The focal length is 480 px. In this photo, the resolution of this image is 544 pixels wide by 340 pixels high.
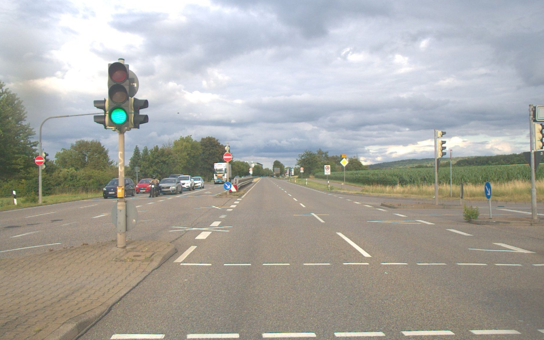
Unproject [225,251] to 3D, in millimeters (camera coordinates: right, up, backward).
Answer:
(-941, -1585, -9766)

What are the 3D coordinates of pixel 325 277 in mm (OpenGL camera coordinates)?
(822, -1560, -7299)

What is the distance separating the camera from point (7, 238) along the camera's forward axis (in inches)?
501

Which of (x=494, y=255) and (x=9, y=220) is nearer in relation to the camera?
(x=494, y=255)

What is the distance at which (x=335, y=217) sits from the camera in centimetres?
1787

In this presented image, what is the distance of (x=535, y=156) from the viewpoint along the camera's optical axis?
54.0 feet

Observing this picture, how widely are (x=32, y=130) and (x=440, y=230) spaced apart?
115 feet

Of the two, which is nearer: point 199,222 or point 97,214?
point 199,222

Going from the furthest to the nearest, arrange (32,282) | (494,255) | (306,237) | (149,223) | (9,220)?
1. (9,220)
2. (149,223)
3. (306,237)
4. (494,255)
5. (32,282)

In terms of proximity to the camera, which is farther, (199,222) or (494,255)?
(199,222)

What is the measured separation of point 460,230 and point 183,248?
840 centimetres

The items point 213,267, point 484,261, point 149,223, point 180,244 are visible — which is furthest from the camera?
point 149,223

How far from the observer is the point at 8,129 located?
3496 cm

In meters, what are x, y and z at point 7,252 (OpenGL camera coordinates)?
(-5.49, -1.63, -9.97)

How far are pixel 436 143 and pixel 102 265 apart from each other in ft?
66.4

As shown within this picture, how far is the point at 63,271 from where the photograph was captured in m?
7.44

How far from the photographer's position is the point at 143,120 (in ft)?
29.7

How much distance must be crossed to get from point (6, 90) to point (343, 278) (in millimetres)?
38197

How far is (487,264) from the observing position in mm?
8402

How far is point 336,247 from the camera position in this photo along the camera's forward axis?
10.2m

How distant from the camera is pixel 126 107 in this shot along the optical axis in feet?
29.1

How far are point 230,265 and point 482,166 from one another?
57.5 m

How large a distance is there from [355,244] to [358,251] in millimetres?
946
